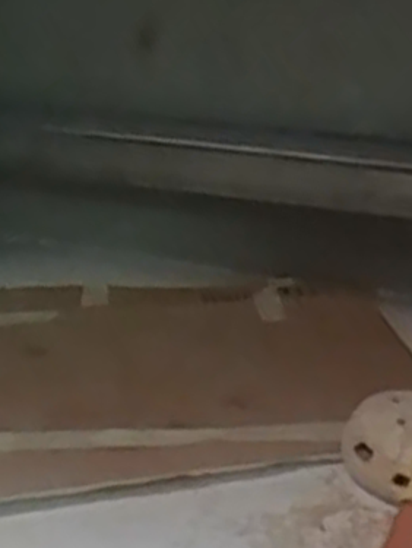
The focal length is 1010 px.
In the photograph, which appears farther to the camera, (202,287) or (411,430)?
(202,287)

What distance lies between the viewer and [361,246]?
0.954 m

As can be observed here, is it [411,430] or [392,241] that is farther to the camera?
[392,241]

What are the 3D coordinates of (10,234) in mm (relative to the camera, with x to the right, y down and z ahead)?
(-203, -41, 1038)

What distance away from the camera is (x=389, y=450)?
669mm

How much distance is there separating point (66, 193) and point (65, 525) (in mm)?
439

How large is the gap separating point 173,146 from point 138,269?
0.415ft

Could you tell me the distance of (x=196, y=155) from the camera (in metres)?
0.956

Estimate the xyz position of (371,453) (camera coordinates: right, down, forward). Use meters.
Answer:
(0.111, 0.121, 0.683)

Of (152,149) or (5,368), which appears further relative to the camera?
(152,149)

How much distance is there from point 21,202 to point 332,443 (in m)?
0.454

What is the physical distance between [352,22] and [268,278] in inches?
9.77

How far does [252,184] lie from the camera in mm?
938

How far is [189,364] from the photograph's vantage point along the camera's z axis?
32.89 inches

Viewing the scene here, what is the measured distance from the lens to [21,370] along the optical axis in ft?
2.687

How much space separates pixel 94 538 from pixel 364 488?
0.187 metres

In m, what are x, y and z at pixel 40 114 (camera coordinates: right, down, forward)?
(-0.181, -0.174, 1.094)

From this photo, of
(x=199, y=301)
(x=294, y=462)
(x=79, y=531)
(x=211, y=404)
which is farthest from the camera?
(x=199, y=301)

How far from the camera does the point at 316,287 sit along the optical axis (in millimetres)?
952

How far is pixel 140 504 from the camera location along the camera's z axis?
0.661m

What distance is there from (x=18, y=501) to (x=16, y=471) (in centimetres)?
3.4

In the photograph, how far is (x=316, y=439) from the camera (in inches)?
28.99

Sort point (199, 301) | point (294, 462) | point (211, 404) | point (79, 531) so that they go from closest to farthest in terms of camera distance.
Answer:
point (79, 531) < point (294, 462) < point (211, 404) < point (199, 301)
